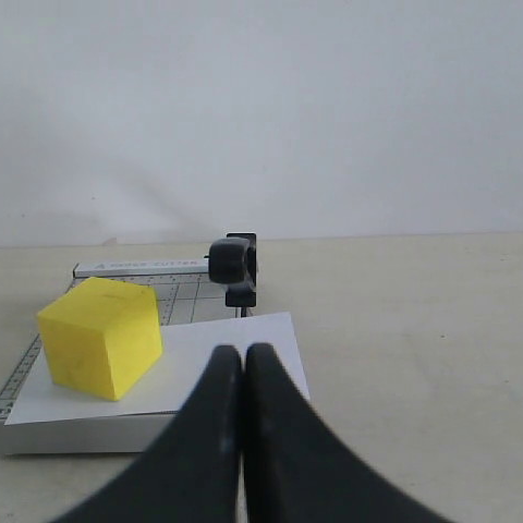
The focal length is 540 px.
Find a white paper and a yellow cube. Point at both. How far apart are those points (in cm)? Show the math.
White paper: at (166, 386), depth ~ 39.5 cm
Yellow cube: at (100, 329), depth ~ 36.2 cm
Difference in the image plane ~ 6.1 cm
Depth difference = 39.5 - 36.2 = 3.3 cm
Total distance = sqrt(difference in the image plane**2 + depth difference**2) = sqrt(6.1**2 + 3.3**2) = 6.9 cm
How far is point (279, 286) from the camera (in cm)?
59.1
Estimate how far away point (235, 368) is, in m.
0.103
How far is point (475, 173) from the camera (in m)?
0.644
